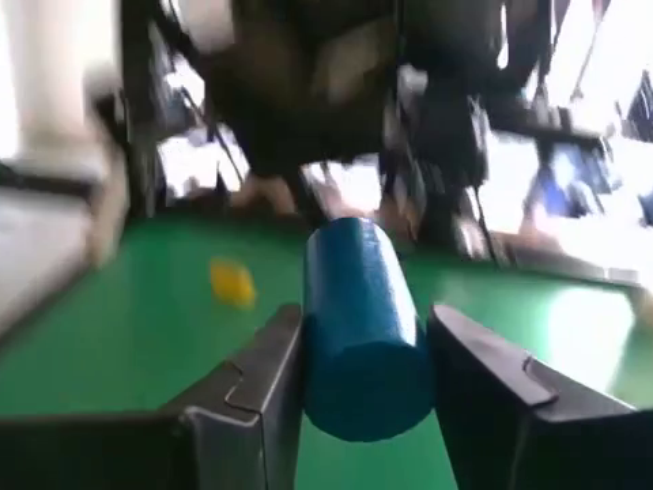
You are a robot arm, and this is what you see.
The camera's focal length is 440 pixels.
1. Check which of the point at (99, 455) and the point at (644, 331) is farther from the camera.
I'd go with the point at (644, 331).
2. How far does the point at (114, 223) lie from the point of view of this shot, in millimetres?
I'd estimate 456 mm.
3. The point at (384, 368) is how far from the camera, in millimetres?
I'd say 84 mm.
